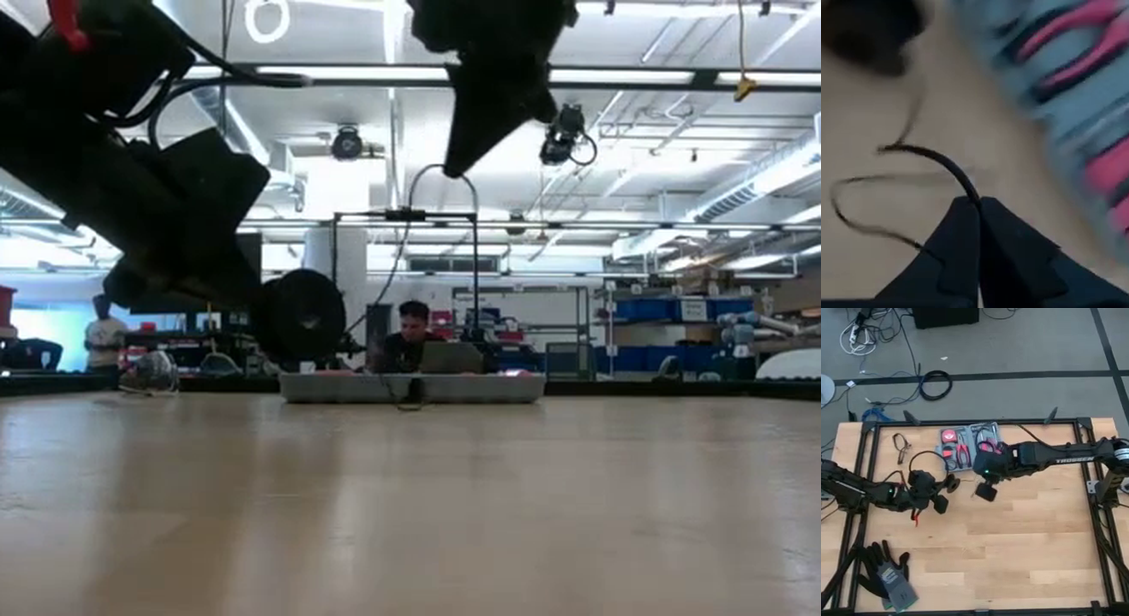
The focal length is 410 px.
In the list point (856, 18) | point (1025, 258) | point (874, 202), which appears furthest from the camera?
point (874, 202)

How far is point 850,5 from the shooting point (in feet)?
0.676

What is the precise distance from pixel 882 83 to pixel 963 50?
0.066 meters

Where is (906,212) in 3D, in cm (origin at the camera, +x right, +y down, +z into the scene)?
(-4.8, 4.0, 28.2)

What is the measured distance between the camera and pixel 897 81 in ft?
0.971

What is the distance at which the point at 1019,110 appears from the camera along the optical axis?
0.309m

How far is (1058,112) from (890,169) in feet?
0.406

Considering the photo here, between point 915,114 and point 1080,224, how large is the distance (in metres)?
0.144

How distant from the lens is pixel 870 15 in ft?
0.677

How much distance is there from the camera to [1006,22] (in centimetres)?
29.8

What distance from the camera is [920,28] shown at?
0.230 metres

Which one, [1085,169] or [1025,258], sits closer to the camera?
[1025,258]

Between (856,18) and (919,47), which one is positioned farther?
(919,47)

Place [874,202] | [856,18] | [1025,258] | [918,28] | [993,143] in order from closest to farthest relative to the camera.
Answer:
[1025,258]
[856,18]
[918,28]
[874,202]
[993,143]

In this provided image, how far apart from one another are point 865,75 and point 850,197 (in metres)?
0.089

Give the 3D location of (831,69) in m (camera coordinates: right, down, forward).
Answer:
(-0.105, -0.062, 0.288)

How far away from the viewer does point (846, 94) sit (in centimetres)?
28.7

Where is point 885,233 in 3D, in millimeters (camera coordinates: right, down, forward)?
(-62, 55, 277)

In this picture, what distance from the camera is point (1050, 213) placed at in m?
0.302

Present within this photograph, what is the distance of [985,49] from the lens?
288mm

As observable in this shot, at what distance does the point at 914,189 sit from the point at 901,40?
0.358ft

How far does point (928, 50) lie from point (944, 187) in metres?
0.103

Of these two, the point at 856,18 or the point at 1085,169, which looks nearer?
the point at 856,18
